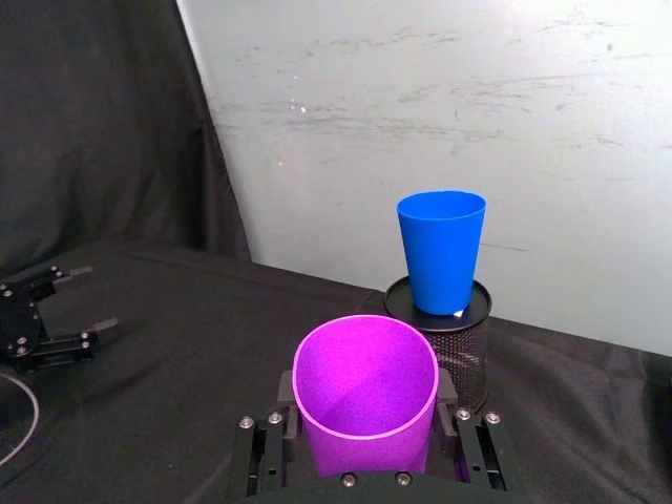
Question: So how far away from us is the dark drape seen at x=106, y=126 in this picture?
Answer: 75.5 centimetres

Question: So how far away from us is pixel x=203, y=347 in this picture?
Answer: 47.1 centimetres

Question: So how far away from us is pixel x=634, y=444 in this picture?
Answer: 30.4 centimetres

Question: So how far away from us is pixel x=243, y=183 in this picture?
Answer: 99.8 centimetres

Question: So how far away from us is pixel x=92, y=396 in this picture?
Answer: 41.6 centimetres

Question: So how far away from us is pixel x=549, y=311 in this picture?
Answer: 70.2 centimetres

